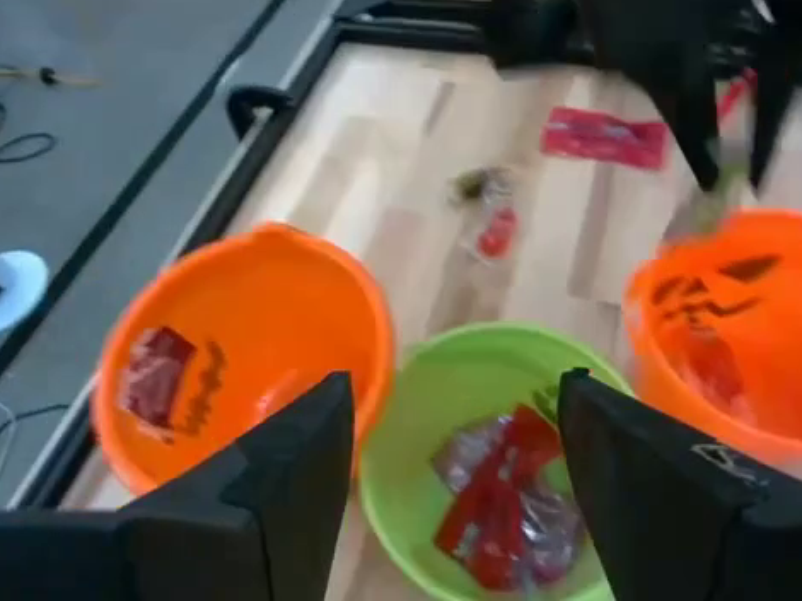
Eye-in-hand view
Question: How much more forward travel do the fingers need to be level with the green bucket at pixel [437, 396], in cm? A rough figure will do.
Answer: Roughly 21 cm ahead of the tips.

